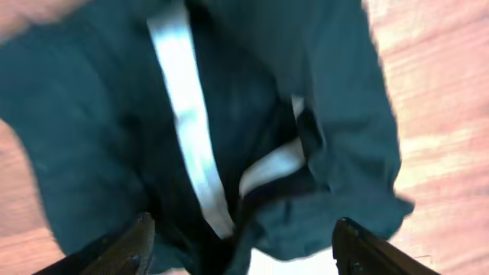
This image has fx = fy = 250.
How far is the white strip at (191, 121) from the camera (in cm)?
23.4
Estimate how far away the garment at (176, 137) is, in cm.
23.2
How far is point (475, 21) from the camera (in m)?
0.242
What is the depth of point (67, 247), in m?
0.236
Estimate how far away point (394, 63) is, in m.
0.245
